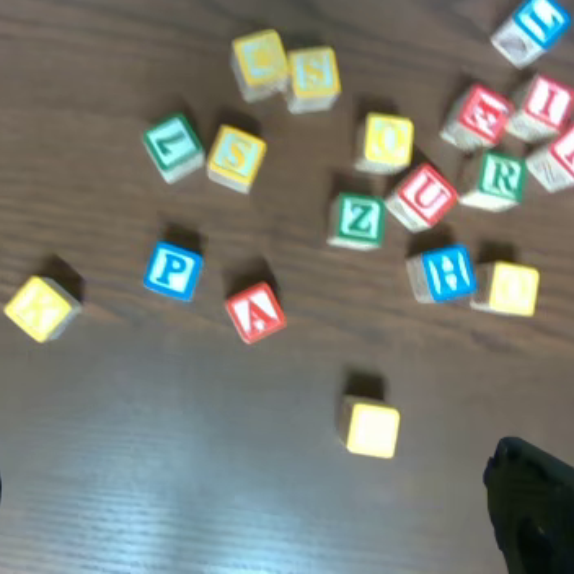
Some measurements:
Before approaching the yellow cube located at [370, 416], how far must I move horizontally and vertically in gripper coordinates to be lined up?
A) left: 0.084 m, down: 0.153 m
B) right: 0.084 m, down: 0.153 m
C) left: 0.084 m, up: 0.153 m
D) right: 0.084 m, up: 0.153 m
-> B) right: 0.084 m, down: 0.153 m
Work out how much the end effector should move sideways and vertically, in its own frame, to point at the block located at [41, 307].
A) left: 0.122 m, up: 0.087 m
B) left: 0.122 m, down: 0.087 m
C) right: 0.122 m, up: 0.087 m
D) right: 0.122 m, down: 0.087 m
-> B) left: 0.122 m, down: 0.087 m
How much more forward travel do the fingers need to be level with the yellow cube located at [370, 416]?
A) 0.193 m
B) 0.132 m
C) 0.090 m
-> A) 0.193 m
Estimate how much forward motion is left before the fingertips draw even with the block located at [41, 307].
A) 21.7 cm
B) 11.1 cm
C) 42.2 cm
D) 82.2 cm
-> A) 21.7 cm
